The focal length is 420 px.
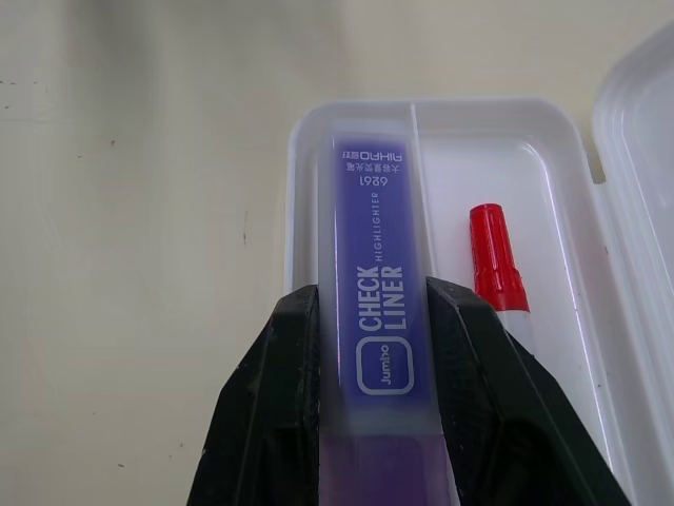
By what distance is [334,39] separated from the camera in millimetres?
167

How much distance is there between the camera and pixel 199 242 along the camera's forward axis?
133 mm

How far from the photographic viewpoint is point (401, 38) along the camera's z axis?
0.552 feet

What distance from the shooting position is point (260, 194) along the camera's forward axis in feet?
0.453

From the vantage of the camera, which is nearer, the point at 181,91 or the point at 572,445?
the point at 572,445

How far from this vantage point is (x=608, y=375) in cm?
12.0

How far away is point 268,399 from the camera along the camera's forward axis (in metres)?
0.064

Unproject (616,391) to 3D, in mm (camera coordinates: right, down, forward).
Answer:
(81, 40, 117)

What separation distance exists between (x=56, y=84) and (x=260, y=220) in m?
0.098

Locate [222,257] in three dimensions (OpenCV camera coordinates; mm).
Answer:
(-34, 2, 131)

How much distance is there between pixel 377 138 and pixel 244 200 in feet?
0.171

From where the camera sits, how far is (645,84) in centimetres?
12.3

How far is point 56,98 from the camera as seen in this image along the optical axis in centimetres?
15.2

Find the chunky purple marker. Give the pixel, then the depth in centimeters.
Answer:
[375, 316], 8.8 centimeters

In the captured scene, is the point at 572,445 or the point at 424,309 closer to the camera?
the point at 572,445

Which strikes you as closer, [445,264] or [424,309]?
[424,309]

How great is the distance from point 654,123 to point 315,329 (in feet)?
0.378

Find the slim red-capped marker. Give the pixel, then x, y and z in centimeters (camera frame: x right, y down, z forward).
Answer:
(495,258), at (5.0, 0.2, 12.5)
